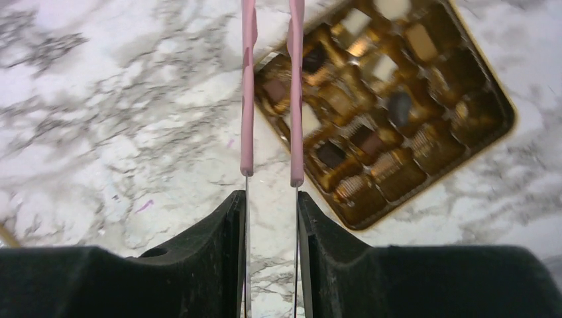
Along the viewing direction, how far away is the chocolate at (331, 154)? (in cm) Leave out the unit.
28
